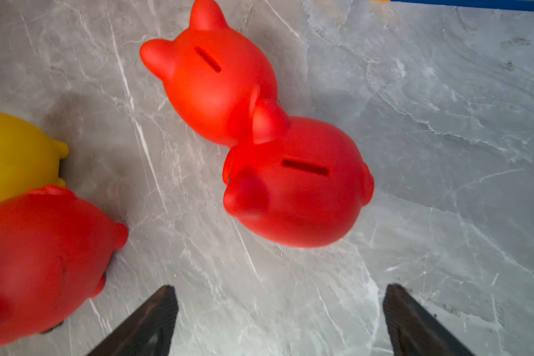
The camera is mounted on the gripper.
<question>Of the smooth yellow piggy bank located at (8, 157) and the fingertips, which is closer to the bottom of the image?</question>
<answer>the fingertips</answer>
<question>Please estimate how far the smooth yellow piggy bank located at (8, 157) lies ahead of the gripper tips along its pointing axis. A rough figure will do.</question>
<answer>about 6 inches</answer>
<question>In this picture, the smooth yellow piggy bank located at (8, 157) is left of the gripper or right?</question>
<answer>left</answer>
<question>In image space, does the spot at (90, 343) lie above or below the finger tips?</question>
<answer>below</answer>
